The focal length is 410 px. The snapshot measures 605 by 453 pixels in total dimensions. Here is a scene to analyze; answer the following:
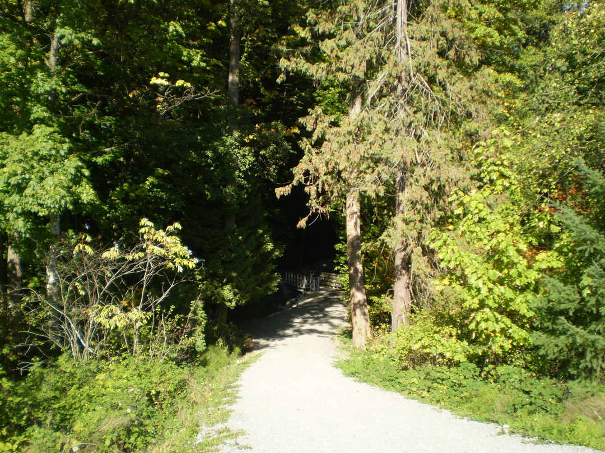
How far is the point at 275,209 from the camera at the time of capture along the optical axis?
21953 mm

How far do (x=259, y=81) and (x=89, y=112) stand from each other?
31.3 ft

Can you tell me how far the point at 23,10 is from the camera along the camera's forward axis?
10008 millimetres

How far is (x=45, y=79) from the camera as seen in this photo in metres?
8.02

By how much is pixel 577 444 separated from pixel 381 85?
8553mm

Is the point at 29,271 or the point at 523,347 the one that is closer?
the point at 523,347

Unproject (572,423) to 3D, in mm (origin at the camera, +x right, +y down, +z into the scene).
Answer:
(3590, 2621, 5523)

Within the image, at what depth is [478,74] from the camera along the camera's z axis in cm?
1011

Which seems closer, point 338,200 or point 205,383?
point 205,383

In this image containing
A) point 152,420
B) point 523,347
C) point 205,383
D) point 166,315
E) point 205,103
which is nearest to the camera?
point 152,420

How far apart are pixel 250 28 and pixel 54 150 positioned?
33.4 feet

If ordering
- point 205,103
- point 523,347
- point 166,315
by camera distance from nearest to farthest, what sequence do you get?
point 523,347 < point 166,315 < point 205,103

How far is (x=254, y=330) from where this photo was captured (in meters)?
17.2

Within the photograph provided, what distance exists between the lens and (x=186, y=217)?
13016 mm

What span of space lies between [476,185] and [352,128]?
3.21 meters

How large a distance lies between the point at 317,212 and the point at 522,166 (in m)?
5.67

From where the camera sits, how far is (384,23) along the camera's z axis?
1077 centimetres

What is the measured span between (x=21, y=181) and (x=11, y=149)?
2.06 feet

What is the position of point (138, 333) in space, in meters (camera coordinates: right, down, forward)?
(-3.49, 2.29, 8.84)

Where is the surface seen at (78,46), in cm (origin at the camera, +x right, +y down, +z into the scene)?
(-530, -427, 984)

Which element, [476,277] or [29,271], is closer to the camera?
[476,277]

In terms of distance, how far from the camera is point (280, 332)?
647 inches

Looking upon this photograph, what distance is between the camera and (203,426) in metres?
6.62
